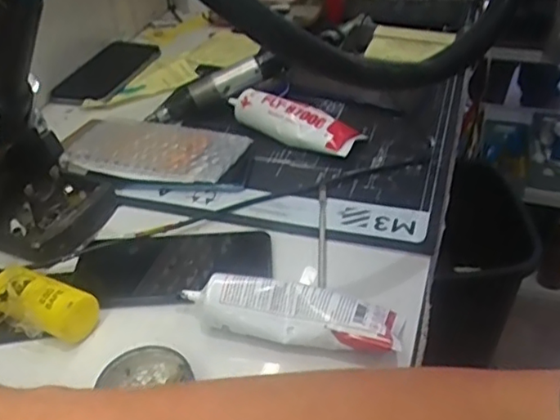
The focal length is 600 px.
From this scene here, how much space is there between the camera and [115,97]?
0.753m

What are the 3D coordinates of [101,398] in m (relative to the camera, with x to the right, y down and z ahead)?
(-0.094, 0.099, 0.316)

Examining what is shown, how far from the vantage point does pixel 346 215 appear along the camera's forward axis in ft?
1.776

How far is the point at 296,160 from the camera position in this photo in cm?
61.6

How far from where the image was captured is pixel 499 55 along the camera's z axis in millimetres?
1486

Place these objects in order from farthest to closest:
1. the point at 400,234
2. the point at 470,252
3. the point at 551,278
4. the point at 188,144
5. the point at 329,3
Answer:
1. the point at 551,278
2. the point at 470,252
3. the point at 329,3
4. the point at 188,144
5. the point at 400,234

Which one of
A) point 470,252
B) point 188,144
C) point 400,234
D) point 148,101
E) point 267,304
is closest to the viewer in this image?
point 267,304

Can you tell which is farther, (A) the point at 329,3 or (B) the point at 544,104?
(B) the point at 544,104

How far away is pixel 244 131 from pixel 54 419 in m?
0.425

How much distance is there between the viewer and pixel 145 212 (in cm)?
56.5

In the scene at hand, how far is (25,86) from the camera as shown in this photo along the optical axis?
477 mm

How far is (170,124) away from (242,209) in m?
0.174

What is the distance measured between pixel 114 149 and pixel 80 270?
15.8cm

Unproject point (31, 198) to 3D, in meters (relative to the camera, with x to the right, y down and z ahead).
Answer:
(-0.211, -0.010, 0.510)

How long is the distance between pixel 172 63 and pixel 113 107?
0.126 meters

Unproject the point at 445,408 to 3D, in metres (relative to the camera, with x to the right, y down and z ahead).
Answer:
(0.081, 0.097, 0.292)

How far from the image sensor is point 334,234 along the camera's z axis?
0.522 metres

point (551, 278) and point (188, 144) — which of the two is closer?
point (188, 144)

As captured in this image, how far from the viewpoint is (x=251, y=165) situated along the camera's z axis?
24.31 inches

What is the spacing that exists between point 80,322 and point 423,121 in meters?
0.399

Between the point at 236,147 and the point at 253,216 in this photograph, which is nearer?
the point at 253,216

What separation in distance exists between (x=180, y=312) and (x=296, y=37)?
0.230 metres

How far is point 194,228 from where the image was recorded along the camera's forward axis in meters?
0.530
